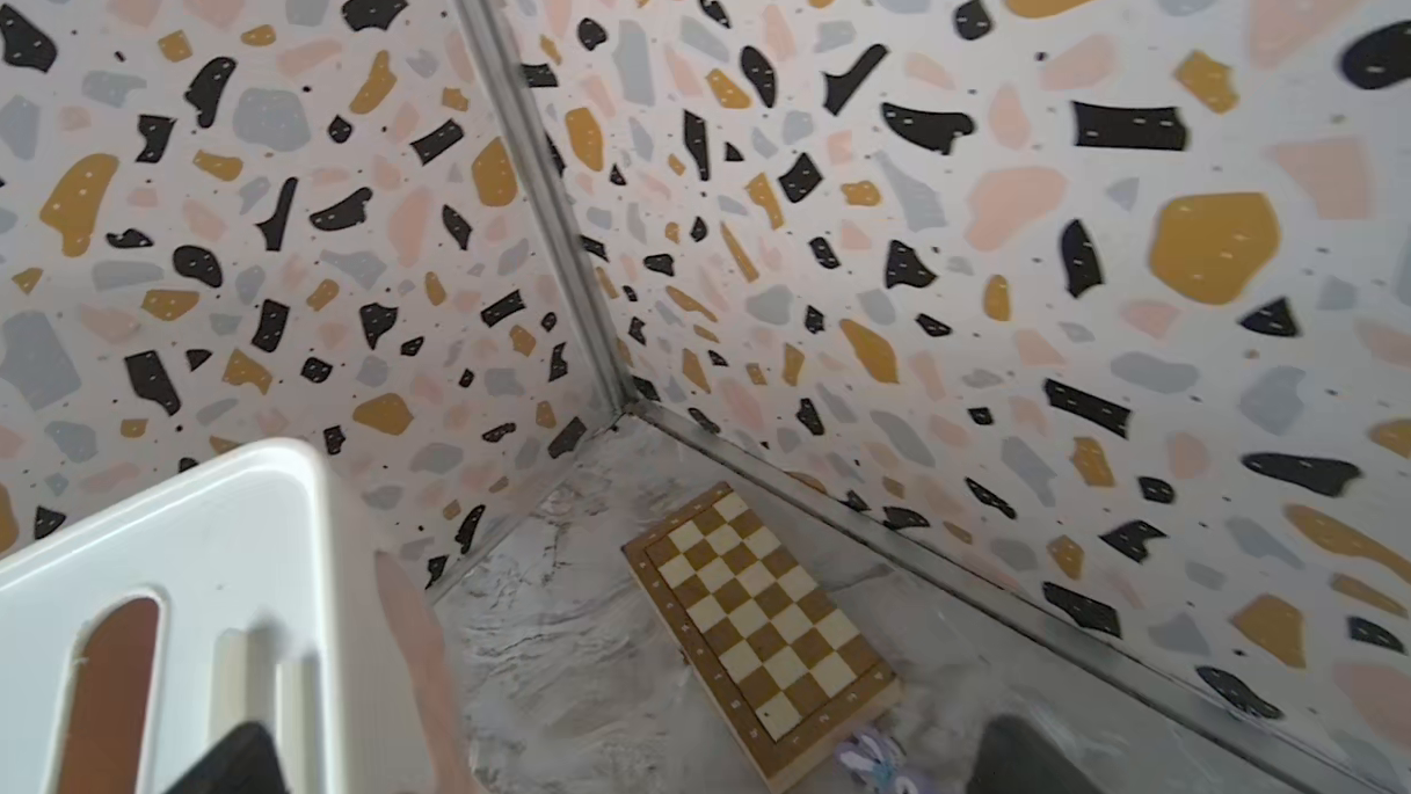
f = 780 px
Is the wooden chessboard small enough across to fit a 200 millimeters opening?

yep

What would a ruler say the wooden chessboard is, lengthwise?

It's about 233 millimeters long.

